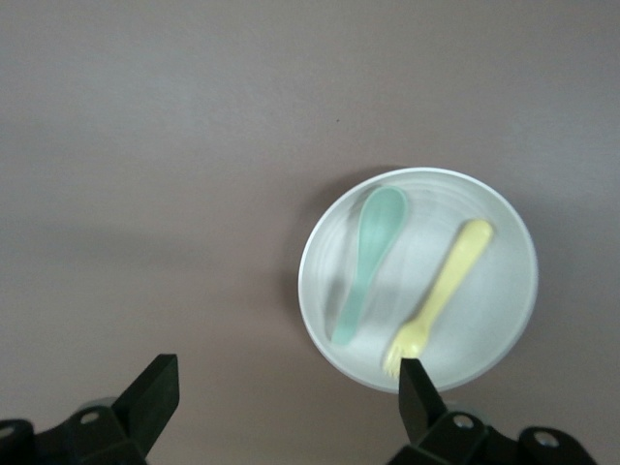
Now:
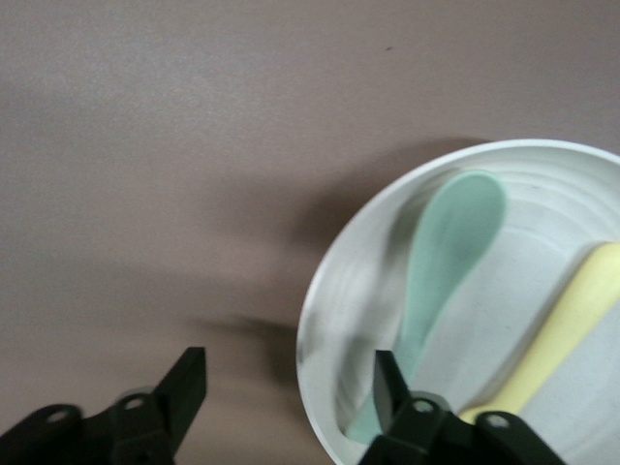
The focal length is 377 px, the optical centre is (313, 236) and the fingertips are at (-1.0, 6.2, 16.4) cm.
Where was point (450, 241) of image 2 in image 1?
[379, 225]
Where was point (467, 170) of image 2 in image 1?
[383, 185]
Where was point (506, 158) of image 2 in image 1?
[406, 177]
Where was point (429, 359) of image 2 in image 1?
[378, 295]
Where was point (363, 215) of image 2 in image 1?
[328, 212]
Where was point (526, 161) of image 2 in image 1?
[418, 178]
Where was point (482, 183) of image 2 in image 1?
[392, 193]
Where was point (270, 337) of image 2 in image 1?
[283, 278]
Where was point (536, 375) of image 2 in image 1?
[441, 300]
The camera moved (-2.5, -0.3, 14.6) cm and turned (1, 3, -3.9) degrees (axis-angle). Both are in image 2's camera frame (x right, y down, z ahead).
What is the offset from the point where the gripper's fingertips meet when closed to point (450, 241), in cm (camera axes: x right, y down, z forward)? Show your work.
In image 1: (379, 225)
Lens distortion: small
Corrected for the turn = (379, 225) rotated by (-1, -3, 3.9) degrees = (359, 235)
Parallax in x = 359 − 450 = -91 px
Pixels from centre = 359 − 313 = 46 px
Depth = (focal length × move right − pixels from centre × move ahead) ÷ parallax = (377 × (-2.5) − 46 × 14.6) ÷ (-91) = (-942.5 − 671.6) ÷ (-91) = -1614.1 ÷ (-91) = 17.7 cm
Right of the camera = (x − centre x) × depth ÷ focal length = (450 − 313) × 17.7 ÷ 377 = 6.4 cm
Down from the camera = (y − centre y) × depth ÷ focal length = (241 − 236) × 17.7 ÷ 377 = 0.2 cm
From the fingertips = (right, down, depth) − fingertips = (6.4, 0.2, 17.7) − (-1.0, 6.2, 16.4) = (7.4, -6.0, 1.3) cm
Between the fingers? no
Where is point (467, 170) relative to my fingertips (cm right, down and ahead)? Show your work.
In image 1: (383, 185)
Lens distortion: small
Corrected for the turn = (383, 185) rotated by (-1, -3, 3.9) degrees = (366, 196)
Parallax in x = 366 − 467 = -101 px
Pixels from centre = 366 − 313 = 53 px
Depth = (focal length × move right − pixels from centre × move ahead) ÷ parallax = (377 × (-2.5) − 53 × 14.6) ÷ (-101) = (-942.5 − 773.8) ÷ (-101) = -1716.3 ÷ (-101) = 17.0 cm
Right of the camera = (x − centre x) × depth ÷ focal length = (467 − 313) × 17.0 ÷ 377 = 6.9 cm
Down from the camera = (y − centre y) × depth ÷ focal length = (170 − 236) × 17.0 ÷ 377 = -3.0 cm
From the fingertips = (right, down, depth) − fingertips = (6.9, -3.0, 17.0) − (-1.0, 6.2, 16.4) = (7.9, -9.2, 0.6) cm
Between the fingers? no
